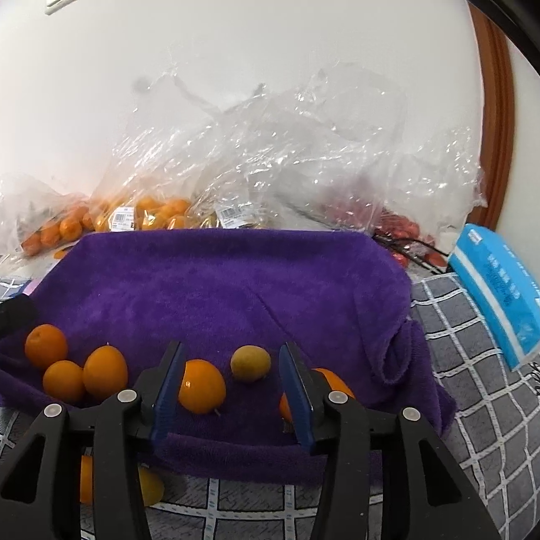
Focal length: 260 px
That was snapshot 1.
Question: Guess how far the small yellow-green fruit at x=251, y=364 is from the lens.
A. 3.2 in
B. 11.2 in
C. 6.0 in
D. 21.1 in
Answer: C

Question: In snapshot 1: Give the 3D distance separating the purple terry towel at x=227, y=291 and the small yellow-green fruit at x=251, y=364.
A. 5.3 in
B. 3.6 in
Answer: B

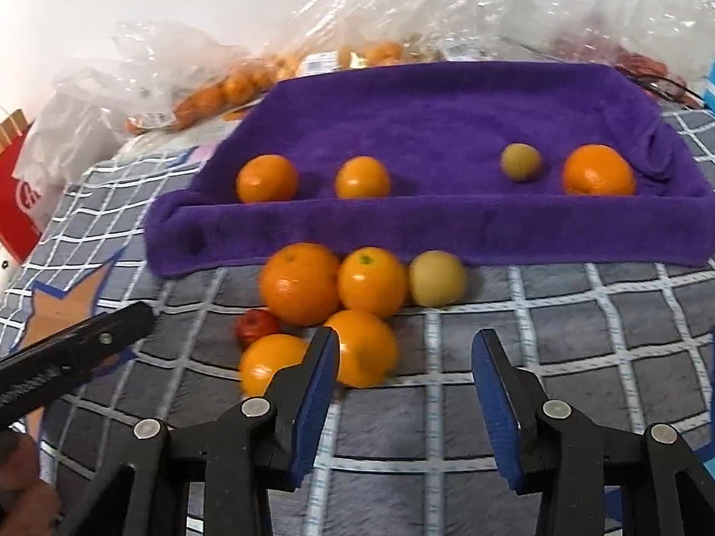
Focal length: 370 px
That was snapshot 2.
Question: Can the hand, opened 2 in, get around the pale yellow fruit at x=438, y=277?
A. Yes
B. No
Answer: A

